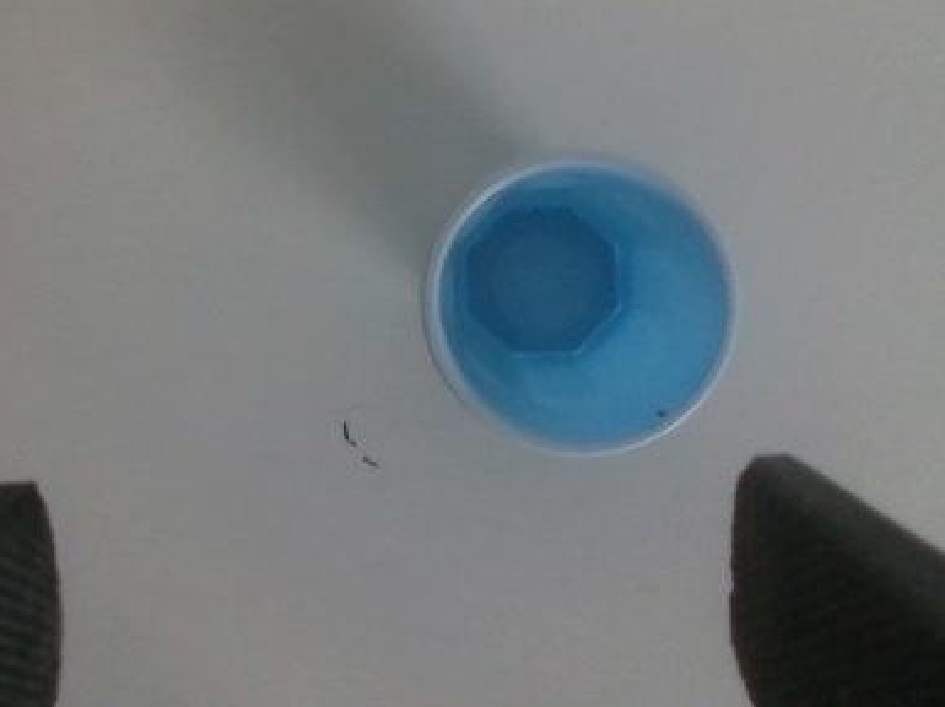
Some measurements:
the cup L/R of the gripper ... Right
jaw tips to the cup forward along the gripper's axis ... 0.206 m
